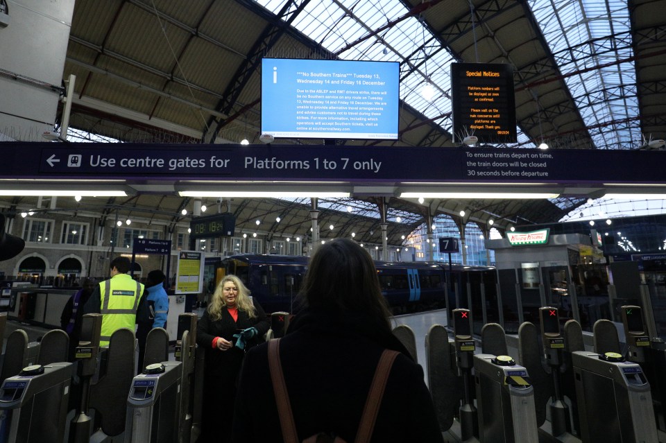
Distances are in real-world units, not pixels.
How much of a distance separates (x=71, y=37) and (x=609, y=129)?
3597cm

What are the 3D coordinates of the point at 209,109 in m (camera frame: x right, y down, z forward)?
(-5.65, -5.13, 15.90)

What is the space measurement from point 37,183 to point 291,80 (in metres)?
2.81

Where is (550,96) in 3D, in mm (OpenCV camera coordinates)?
(13424, -7750, 21516)

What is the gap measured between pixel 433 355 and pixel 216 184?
306 cm

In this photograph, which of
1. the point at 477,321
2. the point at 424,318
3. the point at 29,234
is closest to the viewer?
the point at 477,321

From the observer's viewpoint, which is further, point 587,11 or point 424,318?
point 587,11

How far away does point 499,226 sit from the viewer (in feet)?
144

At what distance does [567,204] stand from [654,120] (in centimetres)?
2628

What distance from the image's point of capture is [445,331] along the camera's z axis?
407 cm

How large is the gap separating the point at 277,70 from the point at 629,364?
469 cm

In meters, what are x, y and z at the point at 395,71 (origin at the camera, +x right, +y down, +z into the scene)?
(0.76, -1.82, 4.22)

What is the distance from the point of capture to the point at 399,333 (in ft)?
12.2

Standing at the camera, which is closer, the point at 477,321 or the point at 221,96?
the point at 477,321

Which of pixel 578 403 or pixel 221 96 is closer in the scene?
pixel 578 403

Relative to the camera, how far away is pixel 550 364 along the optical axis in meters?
3.95

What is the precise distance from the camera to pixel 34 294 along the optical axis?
11.2 m

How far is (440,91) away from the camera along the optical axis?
749 inches

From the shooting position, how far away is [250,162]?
3338 mm

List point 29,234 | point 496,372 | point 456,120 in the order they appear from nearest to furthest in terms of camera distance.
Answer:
point 496,372 < point 456,120 < point 29,234

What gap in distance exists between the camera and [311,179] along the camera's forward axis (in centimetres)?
336

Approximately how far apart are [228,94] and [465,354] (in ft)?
50.3

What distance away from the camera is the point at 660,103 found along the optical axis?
22.3 meters
